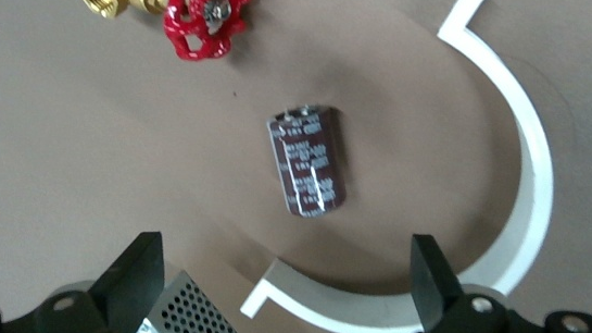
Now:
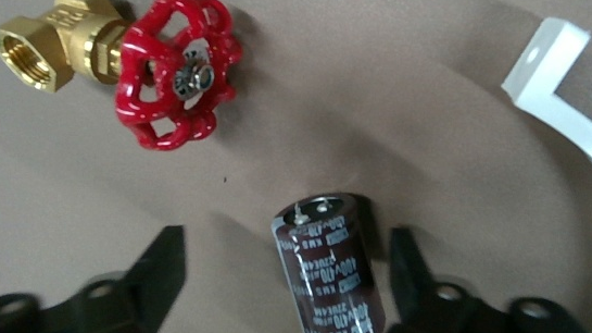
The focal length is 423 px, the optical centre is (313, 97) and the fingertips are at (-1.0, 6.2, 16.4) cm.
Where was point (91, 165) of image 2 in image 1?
[133, 81]
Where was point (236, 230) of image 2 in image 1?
[240, 132]
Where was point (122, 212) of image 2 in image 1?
[154, 119]
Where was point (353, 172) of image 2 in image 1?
[330, 90]
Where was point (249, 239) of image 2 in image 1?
[249, 139]
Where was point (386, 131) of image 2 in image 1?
[354, 58]
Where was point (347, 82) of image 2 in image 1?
[328, 21]
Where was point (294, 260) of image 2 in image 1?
[281, 145]
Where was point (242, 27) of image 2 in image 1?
out of view
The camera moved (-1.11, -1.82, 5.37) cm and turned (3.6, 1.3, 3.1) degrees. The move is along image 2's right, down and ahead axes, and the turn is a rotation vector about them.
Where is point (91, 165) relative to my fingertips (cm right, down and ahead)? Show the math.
Same point in image 1: (133, 81)
Lens distortion: small
With the camera's turn undone = (133, 81) rotated by (-3.6, -1.3, -3.1) degrees = (122, 118)
Parallax in y = 118 − 165 = -47 px
Pixels from centre = 118 − 97 = 21 px
Depth = (focal length × move down − pixels from centre × move ahead) ÷ parallax = (423 × (-1.82) − 21 × 5.37) ÷ (-47) = (-769.86 − 112.77) ÷ (-47) = -882.63 ÷ (-47) = 18.8 cm
Right of the camera = (x − centre x) × depth ÷ focal length = (91 − 313) × 18.8 ÷ 423 = -9.9 cm
Down from the camera = (y − centre y) × depth ÷ focal length = (165 − 97) × 18.8 ÷ 423 = 3.0 cm
From the fingertips = (right, down, depth) − fingertips = (-9.9, 3.0, 18.8) − (-1.0, 6.2, 16.4) = (-8.9, -3.2, 2.4) cm
Would closing now pinch that exact spot? no
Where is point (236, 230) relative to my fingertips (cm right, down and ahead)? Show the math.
Same point in image 1: (240, 132)
Lens distortion: small
With the camera's turn undone = (240, 132) rotated by (-3.6, -1.3, -3.1) degrees = (232, 163)
Parallax in y = 163 − 230 = -67 px
Pixels from centre = 163 − 97 = 66 px
Depth = (focal length × move down − pixels from centre × move ahead) ÷ parallax = (423 × (-1.82) − 66 × 5.37) ÷ (-67) = (-769.86 − 354.42) ÷ (-67) = -1124.28 ÷ (-67) = 16.8 cm
Right of the camera = (x − centre x) × depth ÷ focal length = (236 − 313) × 16.8 ÷ 423 = -3.1 cm
Down from the camera = (y − centre y) × depth ÷ focal length = (230 − 97) × 16.8 ÷ 423 = 5.3 cm
From the fingertips = (right, down, depth) − fingertips = (-3.1, 5.3, 16.8) − (-1.0, 6.2, 16.4) = (-2.1, -0.9, 0.4) cm
Would closing now pinch that exact spot? maybe
